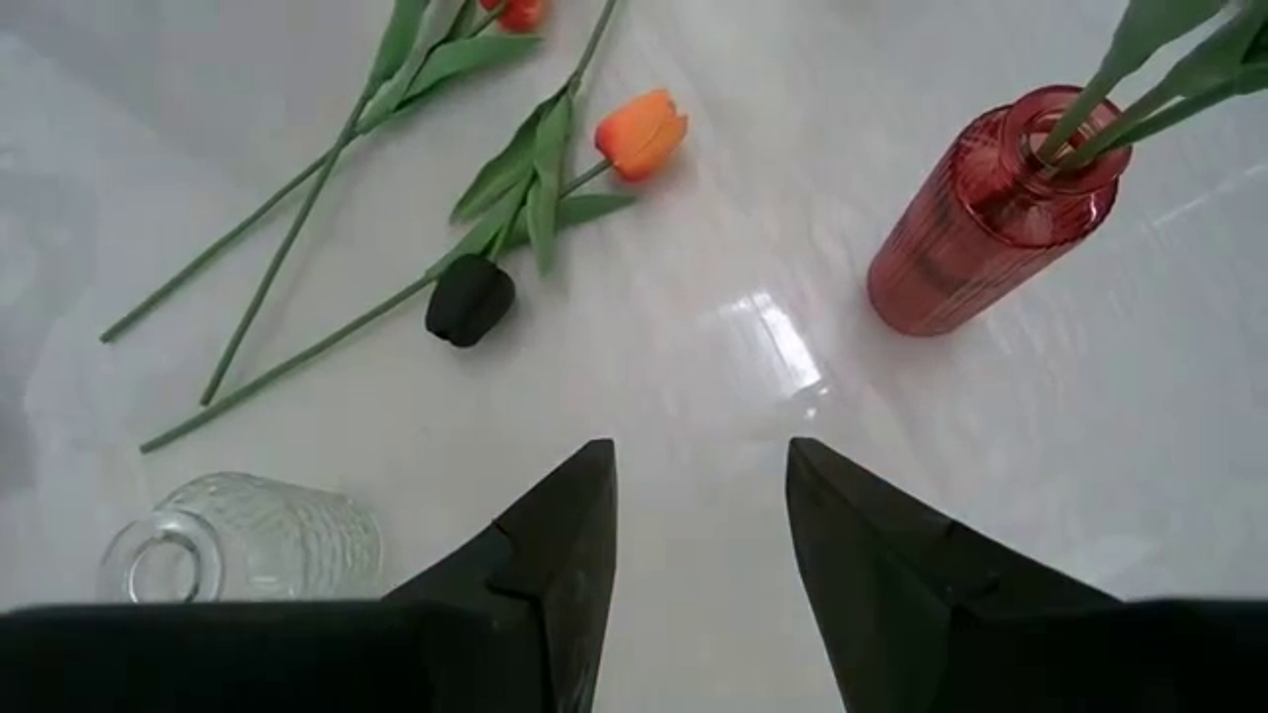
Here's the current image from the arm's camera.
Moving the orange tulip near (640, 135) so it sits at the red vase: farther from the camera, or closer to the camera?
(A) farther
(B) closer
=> B
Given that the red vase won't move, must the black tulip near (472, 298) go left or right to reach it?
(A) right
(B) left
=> A
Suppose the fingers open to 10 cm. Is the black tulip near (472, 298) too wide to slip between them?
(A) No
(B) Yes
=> A
